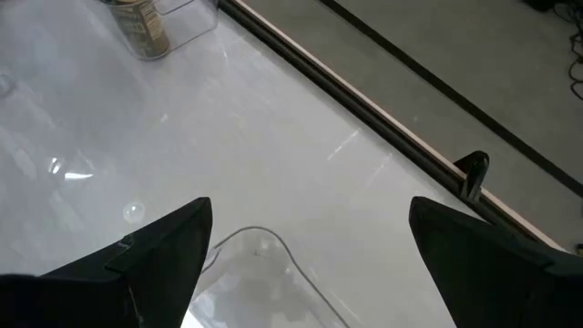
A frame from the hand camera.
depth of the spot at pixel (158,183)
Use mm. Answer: That's 373 millimetres.
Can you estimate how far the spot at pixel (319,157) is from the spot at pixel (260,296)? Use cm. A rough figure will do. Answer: About 19 centimetres, straight-line.
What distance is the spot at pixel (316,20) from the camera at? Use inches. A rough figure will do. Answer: 66 inches.
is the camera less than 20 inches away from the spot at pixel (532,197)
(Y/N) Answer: N.
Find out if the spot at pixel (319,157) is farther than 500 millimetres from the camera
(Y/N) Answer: N.
